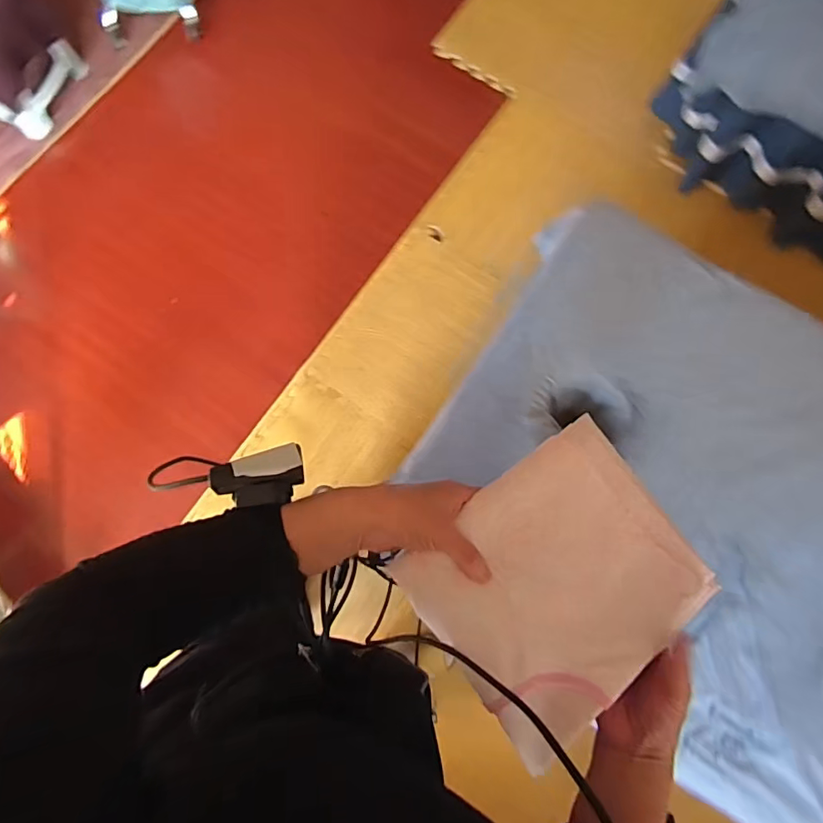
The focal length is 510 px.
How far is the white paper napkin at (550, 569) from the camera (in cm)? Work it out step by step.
Edges: (466, 671), (665, 514)
True span ≈ 21.8 cm
Apparent span = √((665 - 466)² + (671 - 514)²) = 253 px
Depth = focal length · true span / apparent span = 510 · 21.8 / 253 = 43.9 cm
